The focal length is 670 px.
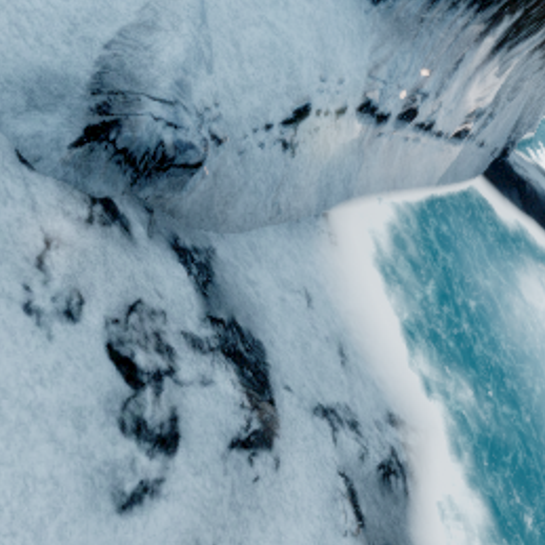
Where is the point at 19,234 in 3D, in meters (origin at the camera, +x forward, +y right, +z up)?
(4.77, -1.85, 0.29)

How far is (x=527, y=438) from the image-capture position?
11.5 metres

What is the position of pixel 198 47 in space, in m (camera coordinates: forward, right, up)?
(6.50, -0.75, 2.29)

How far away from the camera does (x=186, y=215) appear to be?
6.48m

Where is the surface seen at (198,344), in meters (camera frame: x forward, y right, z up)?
(5.80, -0.65, -0.57)

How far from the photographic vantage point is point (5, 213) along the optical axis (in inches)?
186

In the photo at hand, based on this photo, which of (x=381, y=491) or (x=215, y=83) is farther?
(x=381, y=491)

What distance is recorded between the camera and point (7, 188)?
4.82 meters

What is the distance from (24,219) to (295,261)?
387 centimetres

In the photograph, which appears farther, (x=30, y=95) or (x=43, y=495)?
(x=30, y=95)

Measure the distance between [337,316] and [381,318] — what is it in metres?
1.20

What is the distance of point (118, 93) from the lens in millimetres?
5562

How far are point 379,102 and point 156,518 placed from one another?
6814mm

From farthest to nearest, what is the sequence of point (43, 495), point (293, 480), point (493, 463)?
point (493, 463) → point (293, 480) → point (43, 495)

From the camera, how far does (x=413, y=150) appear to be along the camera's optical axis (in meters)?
11.3

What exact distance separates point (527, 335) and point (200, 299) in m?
9.28

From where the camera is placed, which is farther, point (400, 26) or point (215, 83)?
point (400, 26)

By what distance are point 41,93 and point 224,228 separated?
2.51 meters

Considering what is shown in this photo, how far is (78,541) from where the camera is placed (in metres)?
4.38

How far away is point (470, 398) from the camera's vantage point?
10.4 metres

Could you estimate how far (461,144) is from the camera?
1268cm

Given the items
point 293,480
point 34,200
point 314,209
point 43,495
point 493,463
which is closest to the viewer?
point 43,495

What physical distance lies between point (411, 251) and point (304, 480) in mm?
5624
